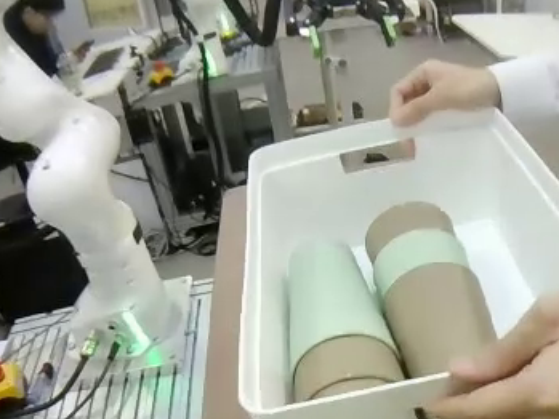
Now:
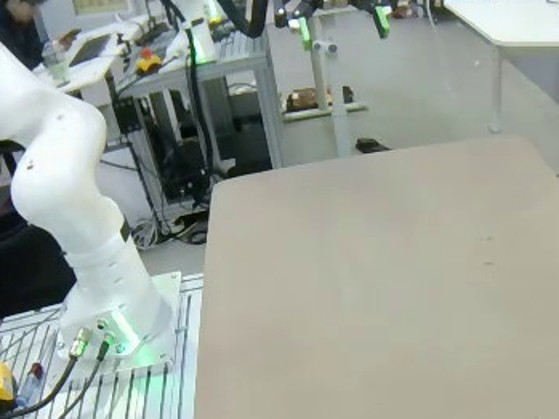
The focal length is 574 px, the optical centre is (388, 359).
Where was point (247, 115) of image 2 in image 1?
[258, 129]
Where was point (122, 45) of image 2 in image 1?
[135, 58]
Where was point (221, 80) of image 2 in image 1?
[233, 94]
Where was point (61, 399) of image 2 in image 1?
[71, 397]
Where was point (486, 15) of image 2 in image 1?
[493, 30]
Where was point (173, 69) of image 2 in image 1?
[186, 82]
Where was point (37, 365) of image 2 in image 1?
[48, 365]
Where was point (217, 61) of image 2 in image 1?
[228, 74]
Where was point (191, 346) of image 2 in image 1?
[200, 348]
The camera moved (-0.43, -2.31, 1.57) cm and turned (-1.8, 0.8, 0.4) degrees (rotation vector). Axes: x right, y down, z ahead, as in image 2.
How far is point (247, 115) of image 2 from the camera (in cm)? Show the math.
In image 1: (258, 129)
Lens distortion: too large to triangulate
Depth by eye ≈ 284.1 cm
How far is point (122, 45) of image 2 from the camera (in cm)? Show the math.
In image 1: (135, 58)
Lens distortion: too large to triangulate
Depth by eye ≈ 225.7 cm
